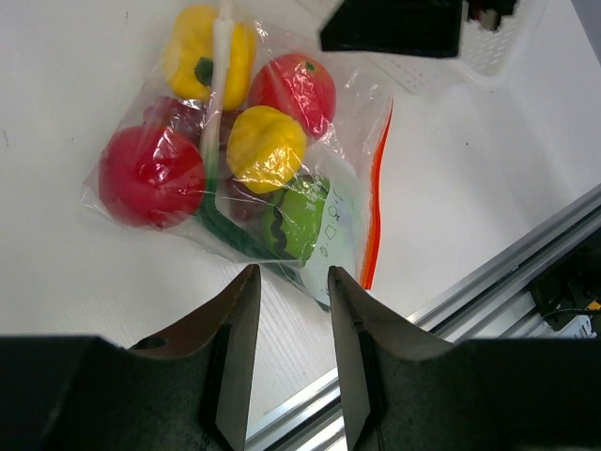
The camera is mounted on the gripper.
Query: is the point at x=446, y=241 nearer to camera compared to the point at x=557, y=47
(Y/N)
Result: Y.
Query: If I'm looking through this camera, how far away is the point at x=271, y=149? Tell me briefly.
Result: It's roughly 27.4 cm from the lens.
Query: Estimate the distance from the camera to the point at x=539, y=112. Tell me briefly.
Result: Depth: 51.0 cm.
Query: How far away from the viewer does the point at x=390, y=270 sit? Tell me briefly.
Result: 39.9 cm, roughly.
Query: Less than 30 cm from the camera: is that where the point at x=436, y=169 is? (Y/N)
Result: N.
Query: The point at x=520, y=179 — depth? Tell me briefly.
Result: Roughly 48.1 cm from the viewpoint.
Query: Give the 3D distance separating the point at x=446, y=241 and the point at x=436, y=169. Tell me briefly.
Result: Roughly 8.7 cm in a straight line.
